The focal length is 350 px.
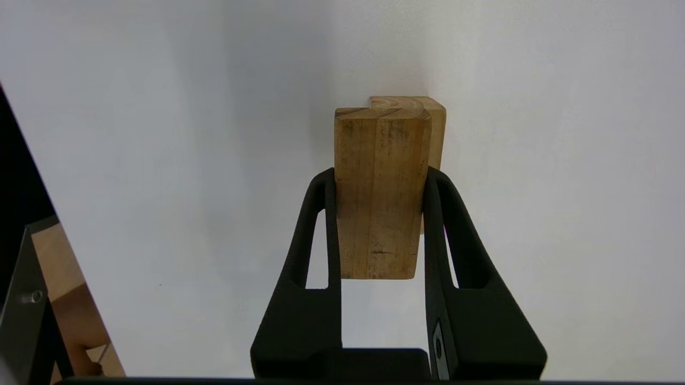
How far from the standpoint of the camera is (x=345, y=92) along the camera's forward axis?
0.17 m

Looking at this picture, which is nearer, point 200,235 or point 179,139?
point 179,139

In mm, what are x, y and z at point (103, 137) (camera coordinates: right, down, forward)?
(-116, -28, 166)

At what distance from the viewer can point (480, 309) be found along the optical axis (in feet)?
0.27

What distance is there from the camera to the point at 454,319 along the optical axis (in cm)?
8.1

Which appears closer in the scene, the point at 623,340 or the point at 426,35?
the point at 426,35

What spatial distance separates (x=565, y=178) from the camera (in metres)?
0.19

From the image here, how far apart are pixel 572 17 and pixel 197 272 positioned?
0.23m

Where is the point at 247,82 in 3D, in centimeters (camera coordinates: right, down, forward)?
(-4.5, -5.3, 16.1)

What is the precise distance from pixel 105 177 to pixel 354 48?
0.14 meters

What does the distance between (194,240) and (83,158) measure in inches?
2.62

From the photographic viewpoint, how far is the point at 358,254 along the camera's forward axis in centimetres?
14.6

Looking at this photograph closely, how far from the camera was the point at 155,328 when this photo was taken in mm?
212

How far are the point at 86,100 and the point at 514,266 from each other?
247 mm

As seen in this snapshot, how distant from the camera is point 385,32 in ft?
0.51

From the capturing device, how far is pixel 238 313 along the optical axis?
21.2 cm

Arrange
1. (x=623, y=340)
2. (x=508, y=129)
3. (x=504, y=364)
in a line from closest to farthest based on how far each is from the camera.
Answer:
(x=504, y=364)
(x=508, y=129)
(x=623, y=340)

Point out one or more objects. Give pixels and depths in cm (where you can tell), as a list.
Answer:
- rectangular block (379, 198): 13.5 cm
- arched block (436, 125)
